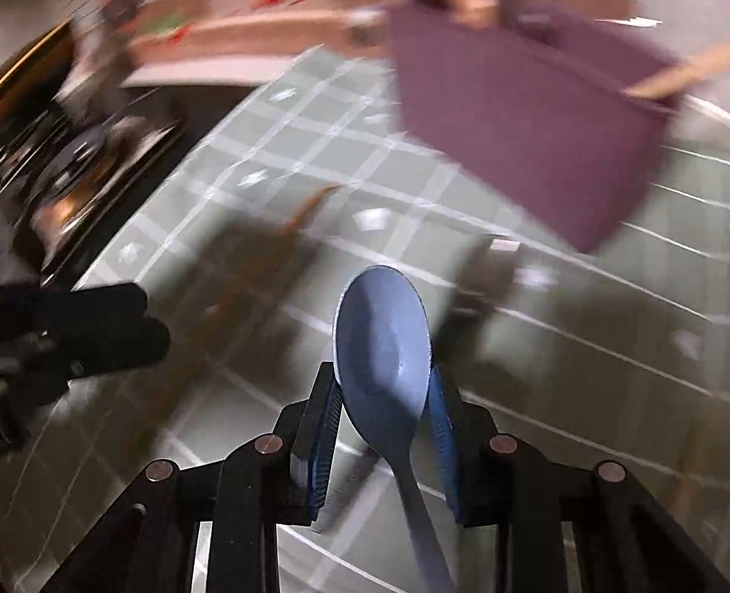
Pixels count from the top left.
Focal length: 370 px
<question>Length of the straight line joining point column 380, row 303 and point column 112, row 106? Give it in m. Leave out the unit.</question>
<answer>0.57</answer>
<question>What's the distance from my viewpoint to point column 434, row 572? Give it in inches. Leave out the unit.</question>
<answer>5</answer>
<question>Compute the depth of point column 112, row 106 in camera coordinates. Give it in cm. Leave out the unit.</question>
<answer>41</answer>
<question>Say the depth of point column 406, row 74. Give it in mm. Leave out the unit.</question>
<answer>204</answer>
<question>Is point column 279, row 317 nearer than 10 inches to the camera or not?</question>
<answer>Yes.</answer>
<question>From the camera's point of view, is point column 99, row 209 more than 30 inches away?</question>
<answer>No.</answer>
